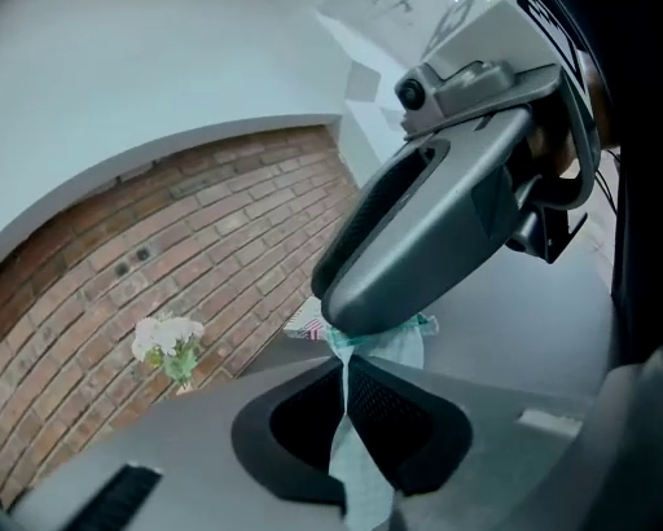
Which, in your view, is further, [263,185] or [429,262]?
[263,185]

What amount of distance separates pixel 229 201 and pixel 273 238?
20.6 centimetres

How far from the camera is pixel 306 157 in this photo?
0.88 meters

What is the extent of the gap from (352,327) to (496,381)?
0.897ft

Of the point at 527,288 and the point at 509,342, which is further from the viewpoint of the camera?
the point at 527,288

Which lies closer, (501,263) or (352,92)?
(501,263)

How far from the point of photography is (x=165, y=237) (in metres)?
0.48

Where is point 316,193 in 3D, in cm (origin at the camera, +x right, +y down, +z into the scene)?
(-7.3, -34.0, 89.4)

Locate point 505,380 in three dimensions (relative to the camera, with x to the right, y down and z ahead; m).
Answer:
(0.225, 0.155, 0.183)

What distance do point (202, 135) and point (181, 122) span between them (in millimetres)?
82

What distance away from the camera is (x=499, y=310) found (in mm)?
275

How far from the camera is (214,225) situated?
584mm

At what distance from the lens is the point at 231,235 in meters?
0.62

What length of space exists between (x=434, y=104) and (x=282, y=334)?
66.5 cm

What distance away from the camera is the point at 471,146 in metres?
0.06

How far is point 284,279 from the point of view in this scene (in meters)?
0.72

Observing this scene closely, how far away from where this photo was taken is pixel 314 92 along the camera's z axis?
0.79m
